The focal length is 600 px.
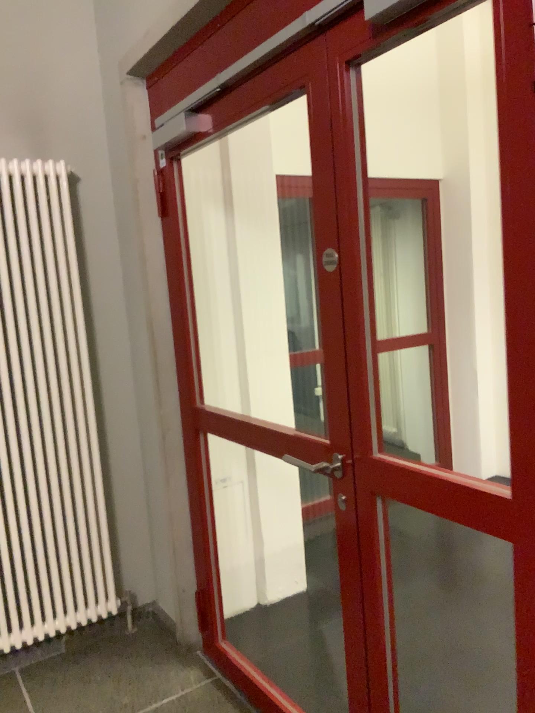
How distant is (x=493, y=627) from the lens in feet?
8.41

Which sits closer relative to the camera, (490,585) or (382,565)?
(382,565)

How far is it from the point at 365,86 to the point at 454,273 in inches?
57.0

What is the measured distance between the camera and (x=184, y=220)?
2.41 meters

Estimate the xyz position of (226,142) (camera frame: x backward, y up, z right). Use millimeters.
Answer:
(-2650, 915, -180)

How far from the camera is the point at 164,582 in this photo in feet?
9.14

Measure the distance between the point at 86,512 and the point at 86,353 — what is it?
69 centimetres

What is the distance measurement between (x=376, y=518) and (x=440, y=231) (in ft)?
10.5

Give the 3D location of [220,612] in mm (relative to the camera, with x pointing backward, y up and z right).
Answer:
(-2621, -1157, -202)

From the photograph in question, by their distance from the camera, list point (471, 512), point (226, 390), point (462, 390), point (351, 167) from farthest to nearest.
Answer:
point (462, 390) > point (226, 390) > point (351, 167) > point (471, 512)

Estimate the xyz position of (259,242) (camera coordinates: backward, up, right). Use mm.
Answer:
(-2793, 496, -33)

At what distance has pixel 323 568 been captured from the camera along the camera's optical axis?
3.20 metres

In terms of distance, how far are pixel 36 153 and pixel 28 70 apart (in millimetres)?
338

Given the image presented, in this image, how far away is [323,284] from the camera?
59.9 inches

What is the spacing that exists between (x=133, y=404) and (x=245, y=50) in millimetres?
1583

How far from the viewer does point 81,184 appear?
2.64 meters

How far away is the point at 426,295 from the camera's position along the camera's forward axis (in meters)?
4.38

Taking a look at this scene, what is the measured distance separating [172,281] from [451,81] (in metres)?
2.86

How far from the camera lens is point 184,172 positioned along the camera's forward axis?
259 centimetres

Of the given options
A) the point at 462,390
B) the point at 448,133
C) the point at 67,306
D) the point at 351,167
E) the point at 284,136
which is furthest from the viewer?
the point at 462,390

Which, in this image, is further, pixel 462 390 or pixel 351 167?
pixel 462 390

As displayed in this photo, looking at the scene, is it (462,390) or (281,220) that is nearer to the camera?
(281,220)

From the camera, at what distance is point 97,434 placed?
108 inches
